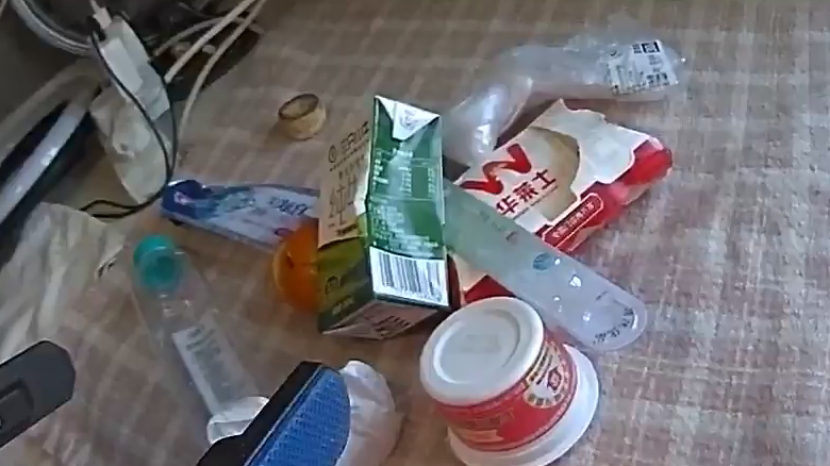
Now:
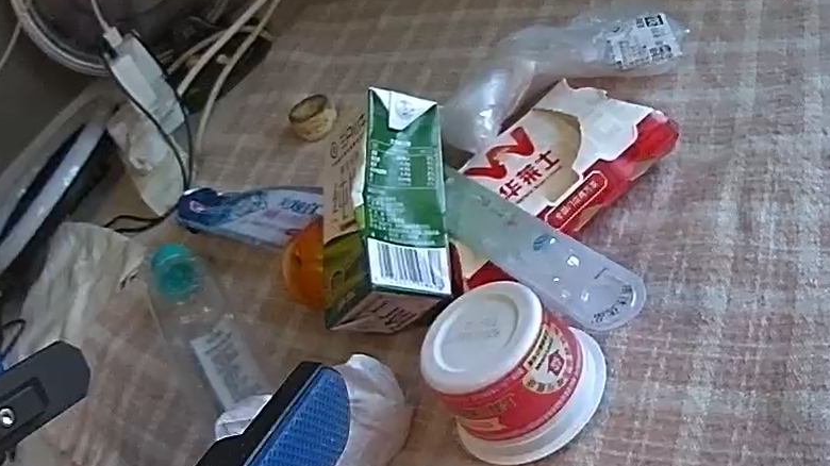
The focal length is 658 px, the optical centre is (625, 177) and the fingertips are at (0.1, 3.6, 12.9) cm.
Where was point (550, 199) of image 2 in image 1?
[548, 218]
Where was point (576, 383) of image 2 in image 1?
[571, 399]
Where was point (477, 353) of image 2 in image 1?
[479, 366]
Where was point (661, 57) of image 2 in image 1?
[657, 85]
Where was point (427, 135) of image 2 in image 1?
[428, 147]
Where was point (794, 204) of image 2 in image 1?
[781, 237]
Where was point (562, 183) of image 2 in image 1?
[559, 203]
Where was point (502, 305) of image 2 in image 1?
[503, 321]
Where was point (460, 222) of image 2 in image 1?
[458, 235]
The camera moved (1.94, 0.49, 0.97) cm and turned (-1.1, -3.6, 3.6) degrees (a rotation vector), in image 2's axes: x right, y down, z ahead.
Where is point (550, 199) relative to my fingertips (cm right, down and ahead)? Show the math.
Same point in image 1: (548, 218)
Lens distortion: small
Corrected for the turn = (548, 218) rotated by (1.1, 3.6, -3.6) degrees = (592, 209)
Shift in x = 592 − 550 = 42 px
Pixels from centre = 592 − 625 = -33 px
Depth = (focal length × move right − pixels from centre × move ahead) / shift = (658 × 1.94 − (-33) × 0.97) / 42 = (1276.52 − (-32.01)) / 42 = 1308.53 / 42 = 31.2 cm
Right of the camera = (x − centre x) × depth / focal length = (550 − 625) × 31.2 / 658 = -3.6 cm
Down from the camera = (y − centre y) × depth / focal length = (199 − 177) × 31.2 / 658 = 1.0 cm
From the fingertips = (right, down, depth) − fingertips = (-3.6, 1.0, 31.2) − (0.1, 3.6, 12.9) = (-3.7, -2.6, 18.3) cm
Between the fingers? no
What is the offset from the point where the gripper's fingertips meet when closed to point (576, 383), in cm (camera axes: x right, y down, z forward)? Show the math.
Same point in image 1: (571, 399)
Lens distortion: small
Corrected for the turn = (571, 399) rotated by (1.1, 3.6, -3.6) degrees = (626, 386)
Shift in x = 626 − 576 = 50 px
Pixels from centre = 626 − 625 = 1 px
Depth = (focal length × move right − pixels from centre × move ahead) / shift = (658 × 1.94 − 1 × 0.97) / 50 = (1276.52 − 0.97) / 50 = 1275.55 / 50 = 25.5 cm
Right of the camera ≈ -2.0 cm
Down from the camera ≈ 8.3 cm
From the fingertips = (right, down, depth) − fingertips = (-2.0, 8.3, 25.5) − (0.1, 3.6, 12.9) = (-2.1, 4.7, 12.6) cm
Between the fingers? no
